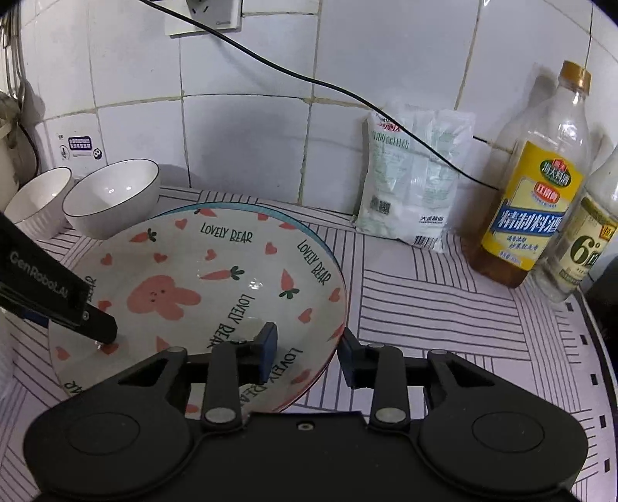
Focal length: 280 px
Work out how far the point at (472, 122) is from the camera's viewpoint. Answer in cm. Return JSON.
Answer:
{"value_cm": 22.0}
Estimate depth: the point at (527, 422). Answer in cm. Return JSON.
Answer:
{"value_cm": 4.3}
Of the two, the point at (225, 334) and the point at (199, 72), which is closest to the camera? Return JSON.
Answer:
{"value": "point at (225, 334)"}
